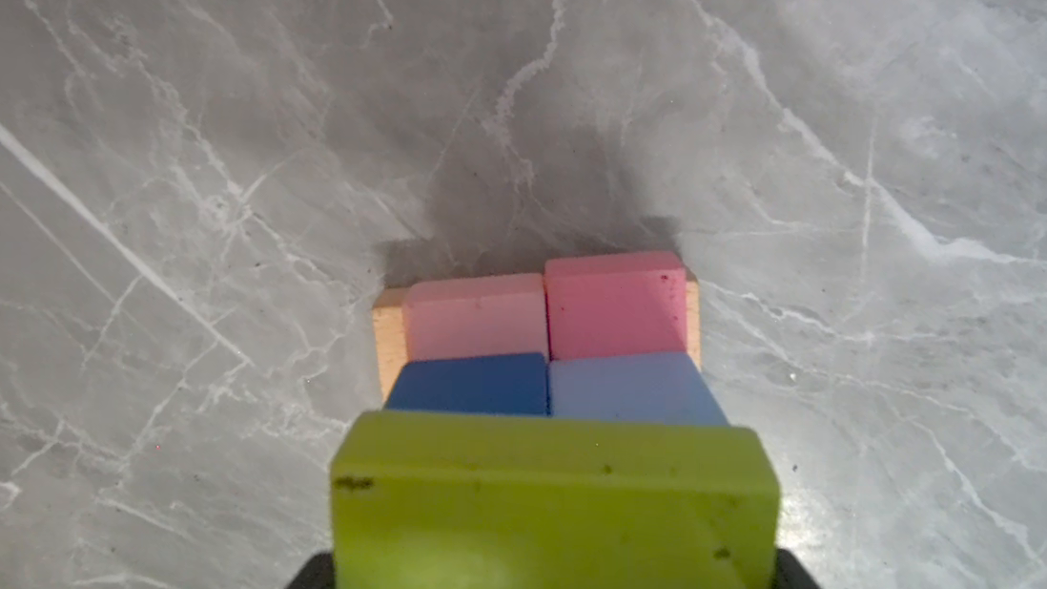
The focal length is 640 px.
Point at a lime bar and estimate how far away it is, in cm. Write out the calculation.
Position in the image: (532, 541)
Edges: (333, 535), (773, 556)
Size in the image = √((773 - 333)² + (556 - 535)²) = 441 px
Physical size ≈ 5.9 cm
Depth = focal length · physical size / size in the image = 640 · 5.9 / 441 = 8.6 cm
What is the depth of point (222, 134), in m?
0.151
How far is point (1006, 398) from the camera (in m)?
0.171
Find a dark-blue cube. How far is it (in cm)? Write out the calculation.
Position in the image: (501, 383)
Edges: (394, 384), (547, 384)
Size in the image = 547 - 394 = 153 px
Physical size ≈ 2.9 cm
Depth = focal length · physical size / size in the image = 640 · 2.9 / 153 = 12.1 cm
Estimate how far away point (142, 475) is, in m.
0.167
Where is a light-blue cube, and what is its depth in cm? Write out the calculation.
Position in the image: (641, 387)
Edges: (550, 384), (708, 389)
Size in the image = √((708 - 550)² + (389 - 384)²) = 158 px
Physical size ≈ 2.9 cm
Depth = focal length · physical size / size in the image = 640 · 2.9 / 158 = 11.7 cm
